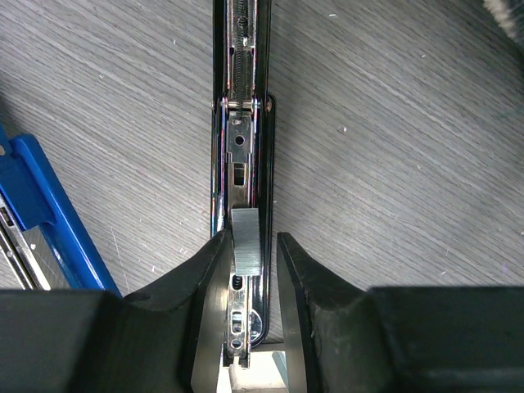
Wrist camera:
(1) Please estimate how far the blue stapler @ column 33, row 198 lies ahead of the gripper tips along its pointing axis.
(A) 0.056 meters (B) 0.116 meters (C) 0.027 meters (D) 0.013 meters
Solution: C
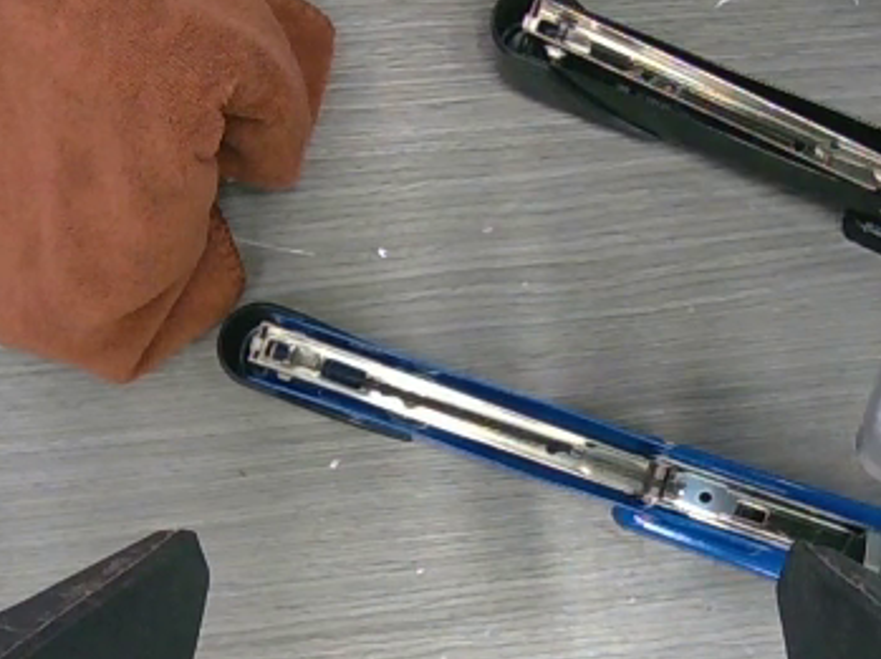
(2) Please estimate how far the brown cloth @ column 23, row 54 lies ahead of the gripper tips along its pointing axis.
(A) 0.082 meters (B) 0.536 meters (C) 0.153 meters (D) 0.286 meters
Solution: C
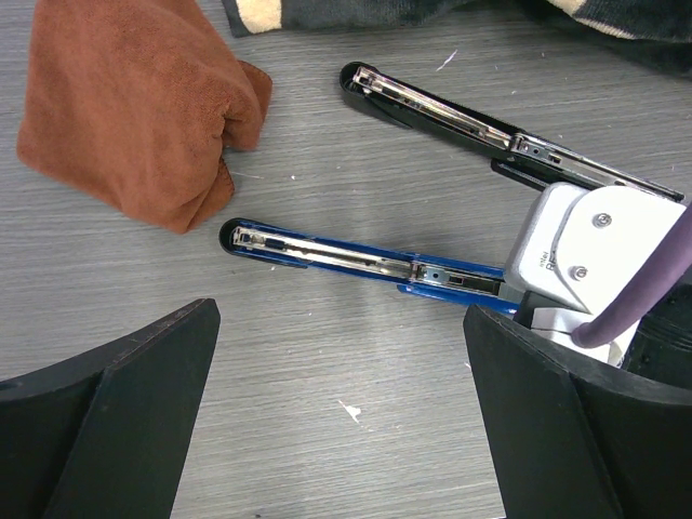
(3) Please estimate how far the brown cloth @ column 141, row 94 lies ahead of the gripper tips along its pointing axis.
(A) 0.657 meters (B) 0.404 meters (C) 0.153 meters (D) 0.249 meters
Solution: C
